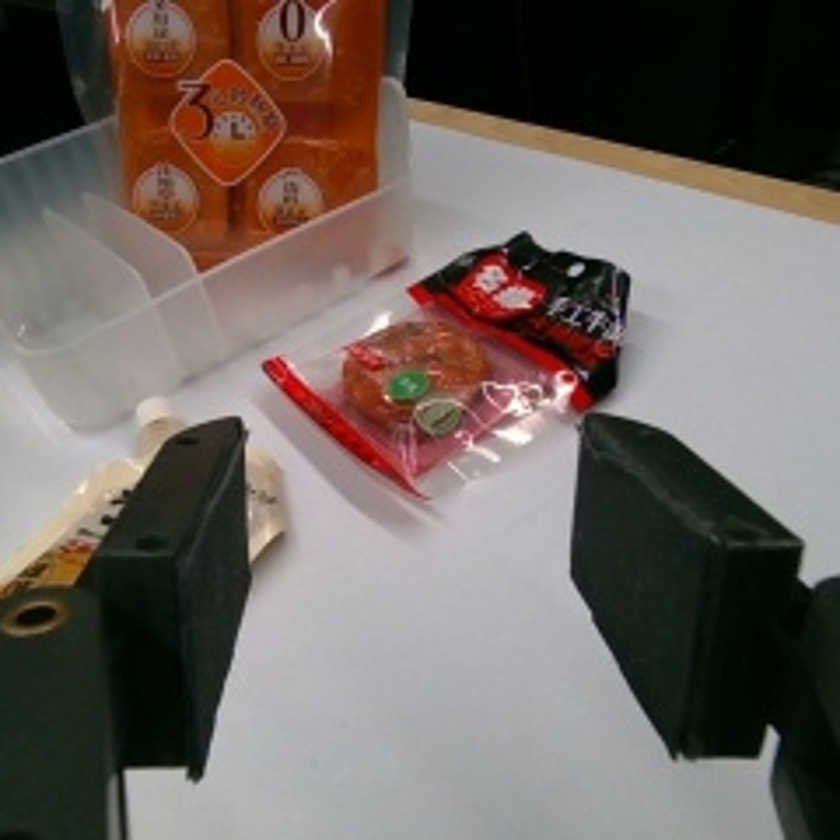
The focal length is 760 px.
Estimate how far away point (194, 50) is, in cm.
38.5
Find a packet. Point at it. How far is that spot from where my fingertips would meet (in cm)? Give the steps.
Where the fingertips would meet: pixel (409, 464), depth: about 11.2 cm
Packet: pixel (488, 362), depth: about 31.2 cm
Forward = object depth - fingertip depth = 31.2 - 11.2 = 20.0 cm
Right of the fingertips: about 4.8 cm
Down from the fingertips: about -3.0 cm
Straight-line distance = sqrt(forward^2 + right^2 + down^2) = sqrt(20.0^2 + 4.8^2 + (-3.0)^2) = 20.8 cm
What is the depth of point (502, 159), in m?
0.525
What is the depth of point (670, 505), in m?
0.078
